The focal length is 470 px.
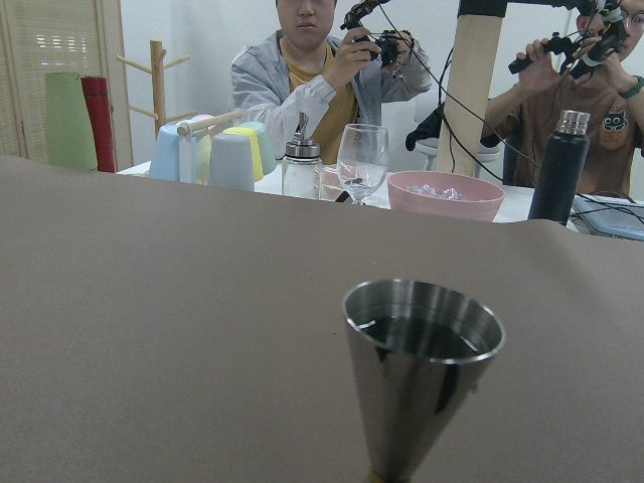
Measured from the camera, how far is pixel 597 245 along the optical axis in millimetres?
549

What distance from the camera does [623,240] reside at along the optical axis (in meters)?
0.568

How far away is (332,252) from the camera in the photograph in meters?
0.475

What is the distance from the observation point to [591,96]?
1.438 metres

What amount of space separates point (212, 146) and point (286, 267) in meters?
0.349

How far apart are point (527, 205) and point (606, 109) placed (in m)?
0.617

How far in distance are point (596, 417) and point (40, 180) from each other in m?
0.671

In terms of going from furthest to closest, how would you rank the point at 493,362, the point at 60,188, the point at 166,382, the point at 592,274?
the point at 60,188 → the point at 592,274 → the point at 493,362 → the point at 166,382

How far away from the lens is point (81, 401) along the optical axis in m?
0.254

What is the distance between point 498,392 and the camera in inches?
11.34

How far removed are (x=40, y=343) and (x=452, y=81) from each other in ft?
3.429

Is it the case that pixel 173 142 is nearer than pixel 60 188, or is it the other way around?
pixel 60 188

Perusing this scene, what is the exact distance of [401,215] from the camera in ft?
1.965

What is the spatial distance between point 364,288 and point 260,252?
31.9 centimetres

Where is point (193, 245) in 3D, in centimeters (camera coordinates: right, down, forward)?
(-12.8, 0.1, 46.5)

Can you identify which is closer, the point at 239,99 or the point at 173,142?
the point at 173,142

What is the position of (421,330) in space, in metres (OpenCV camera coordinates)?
(0.033, 0.029, 0.156)

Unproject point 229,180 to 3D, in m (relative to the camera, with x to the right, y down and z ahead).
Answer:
(-0.140, -0.096, 0.709)

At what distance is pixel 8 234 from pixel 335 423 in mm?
387

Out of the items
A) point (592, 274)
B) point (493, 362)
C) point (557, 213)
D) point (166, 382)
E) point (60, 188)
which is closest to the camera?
point (166, 382)

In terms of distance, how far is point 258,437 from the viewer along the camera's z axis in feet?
0.789

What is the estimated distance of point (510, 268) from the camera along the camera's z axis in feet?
1.539

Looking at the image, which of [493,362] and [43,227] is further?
[43,227]
